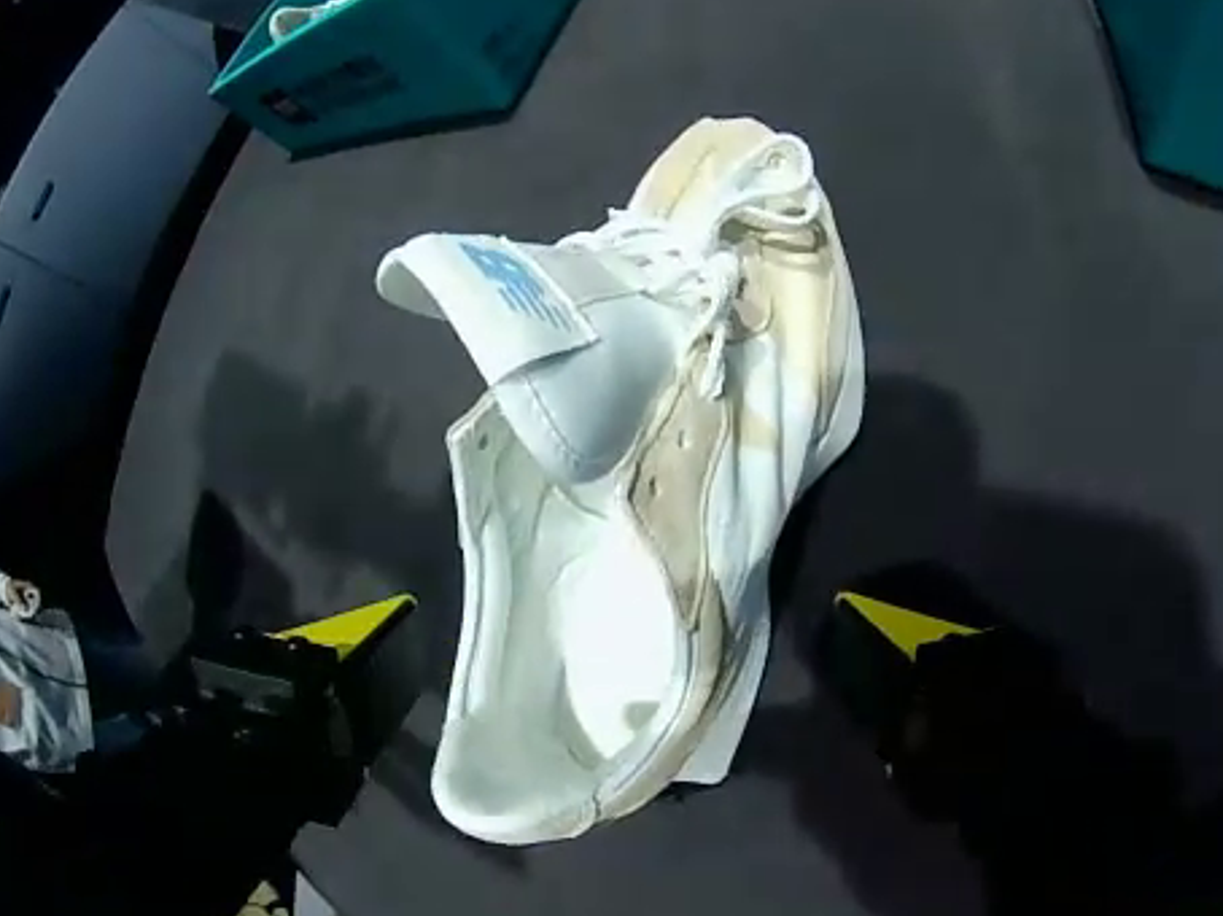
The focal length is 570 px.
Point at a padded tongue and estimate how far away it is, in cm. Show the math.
Location: (564, 335)
Edge pixels: (461, 235), (638, 427)
Apparent span = sqrt((638 - 461)^2 + (427 - 235)^2) = 261 px
Physical span: about 5.7 cm
Distance = focal length * physical span / apparent span = 570 * 5.7 / 261 = 12.4 cm
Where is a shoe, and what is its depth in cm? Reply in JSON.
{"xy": [672, 359], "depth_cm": 14.5}
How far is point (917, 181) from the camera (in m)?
0.236
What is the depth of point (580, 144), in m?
0.336
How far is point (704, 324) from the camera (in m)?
0.151
